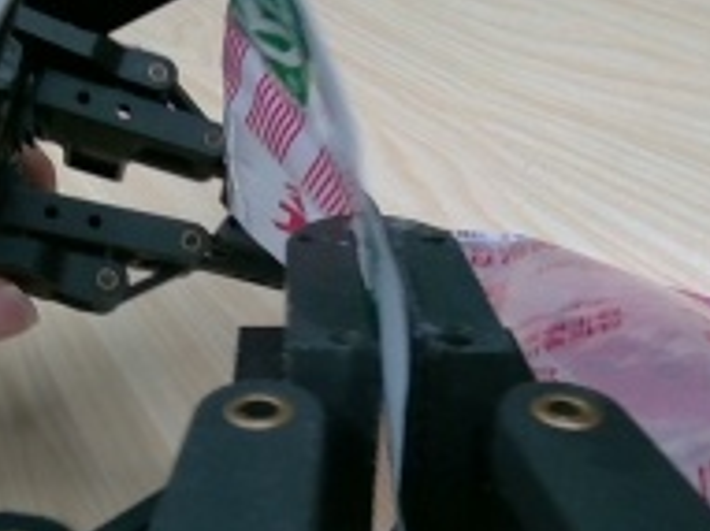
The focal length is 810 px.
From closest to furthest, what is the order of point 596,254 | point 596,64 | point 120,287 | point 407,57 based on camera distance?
1. point 120,287
2. point 596,254
3. point 596,64
4. point 407,57

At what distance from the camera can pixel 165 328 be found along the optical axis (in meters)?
0.303

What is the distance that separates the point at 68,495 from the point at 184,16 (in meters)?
0.332

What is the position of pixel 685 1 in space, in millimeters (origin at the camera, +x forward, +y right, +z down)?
(391, 157, -126)

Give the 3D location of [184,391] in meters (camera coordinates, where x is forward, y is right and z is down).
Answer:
(0.279, -0.060, 0.044)

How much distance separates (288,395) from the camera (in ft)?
0.242

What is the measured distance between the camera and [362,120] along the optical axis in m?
0.375

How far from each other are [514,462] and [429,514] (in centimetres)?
1.6

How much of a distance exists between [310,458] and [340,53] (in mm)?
379

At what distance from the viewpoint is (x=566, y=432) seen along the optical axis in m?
0.070

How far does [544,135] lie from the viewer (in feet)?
1.116

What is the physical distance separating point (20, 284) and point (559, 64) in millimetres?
275

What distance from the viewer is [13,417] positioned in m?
0.285

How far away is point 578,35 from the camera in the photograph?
0.390m

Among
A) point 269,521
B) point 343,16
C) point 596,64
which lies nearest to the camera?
point 269,521

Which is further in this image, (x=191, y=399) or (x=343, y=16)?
(x=343, y=16)

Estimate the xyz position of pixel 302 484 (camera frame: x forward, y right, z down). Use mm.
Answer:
(63, -4, 17)

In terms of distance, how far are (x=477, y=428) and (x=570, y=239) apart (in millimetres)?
228

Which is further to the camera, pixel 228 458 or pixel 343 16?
pixel 343 16

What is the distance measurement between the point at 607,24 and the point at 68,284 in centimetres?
30.4

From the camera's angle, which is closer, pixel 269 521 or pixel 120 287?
pixel 269 521

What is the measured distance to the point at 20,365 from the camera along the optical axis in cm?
30.3

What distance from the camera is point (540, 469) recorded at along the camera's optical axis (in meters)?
0.065
